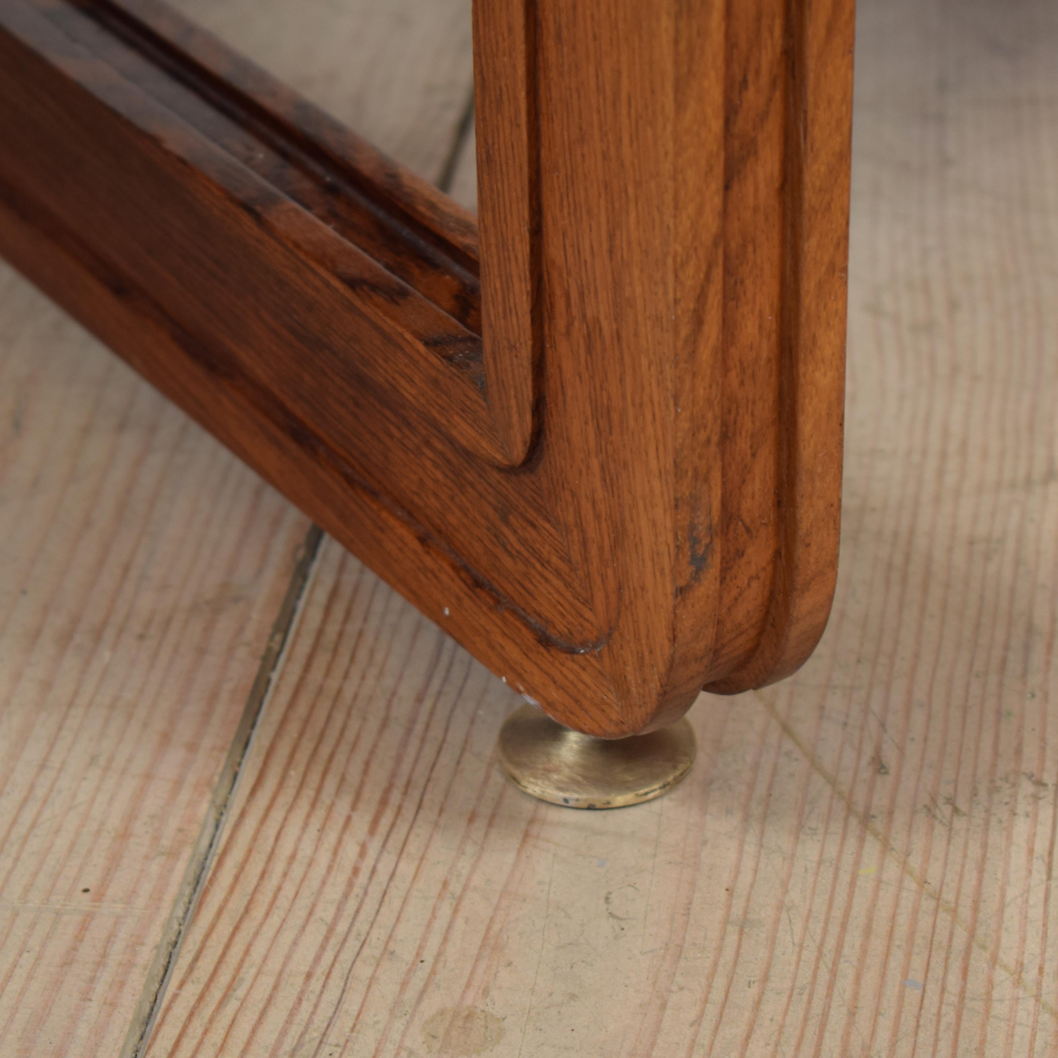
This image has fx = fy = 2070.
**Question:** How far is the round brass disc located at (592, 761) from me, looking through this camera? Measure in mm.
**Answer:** Around 347 millimeters

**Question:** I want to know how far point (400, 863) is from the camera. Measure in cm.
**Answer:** Around 33.5 centimeters

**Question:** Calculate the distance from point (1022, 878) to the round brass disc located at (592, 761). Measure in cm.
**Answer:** Around 7.2 centimeters

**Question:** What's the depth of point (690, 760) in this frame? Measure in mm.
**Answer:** Around 348 millimeters

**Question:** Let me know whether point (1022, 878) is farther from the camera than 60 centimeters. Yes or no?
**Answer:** No

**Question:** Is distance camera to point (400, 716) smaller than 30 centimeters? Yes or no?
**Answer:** No

